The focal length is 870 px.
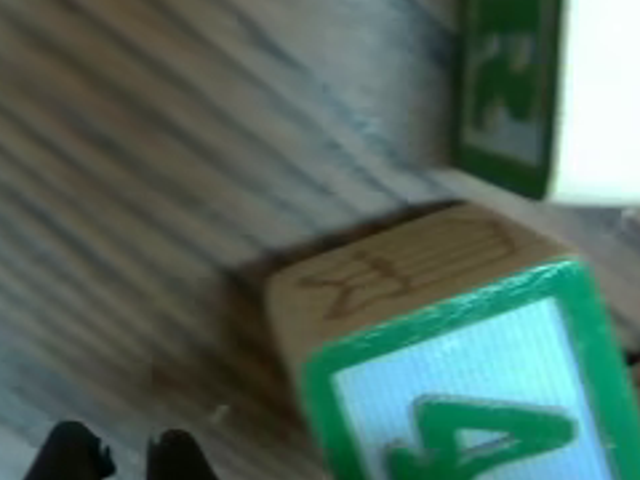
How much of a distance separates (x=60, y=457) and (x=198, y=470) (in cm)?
1.4

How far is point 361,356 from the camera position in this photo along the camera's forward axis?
0.09 metres

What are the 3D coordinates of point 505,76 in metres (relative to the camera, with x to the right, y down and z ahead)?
(0.019, -0.018, 0.098)

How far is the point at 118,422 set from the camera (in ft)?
0.38

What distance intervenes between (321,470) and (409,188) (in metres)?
0.04

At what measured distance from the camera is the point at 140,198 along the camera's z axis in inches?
4.38

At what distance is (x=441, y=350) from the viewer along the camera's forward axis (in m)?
0.09

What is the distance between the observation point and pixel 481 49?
0.10 meters

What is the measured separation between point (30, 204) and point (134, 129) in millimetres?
17

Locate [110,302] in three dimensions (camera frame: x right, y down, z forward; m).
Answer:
(-0.028, 0.008, 0.113)

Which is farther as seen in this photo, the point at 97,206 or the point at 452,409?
the point at 97,206

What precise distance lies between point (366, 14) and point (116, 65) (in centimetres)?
3.3

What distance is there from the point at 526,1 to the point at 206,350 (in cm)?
5.9

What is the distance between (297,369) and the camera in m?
0.09

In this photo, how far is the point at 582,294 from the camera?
89mm

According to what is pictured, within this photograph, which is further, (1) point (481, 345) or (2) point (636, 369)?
(2) point (636, 369)

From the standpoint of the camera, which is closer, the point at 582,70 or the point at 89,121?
the point at 582,70

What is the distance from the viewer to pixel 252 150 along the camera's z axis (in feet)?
0.37

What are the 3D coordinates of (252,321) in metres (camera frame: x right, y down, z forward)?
(-0.009, 0.011, 0.117)

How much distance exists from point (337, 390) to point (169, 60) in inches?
1.86

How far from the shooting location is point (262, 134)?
112 millimetres
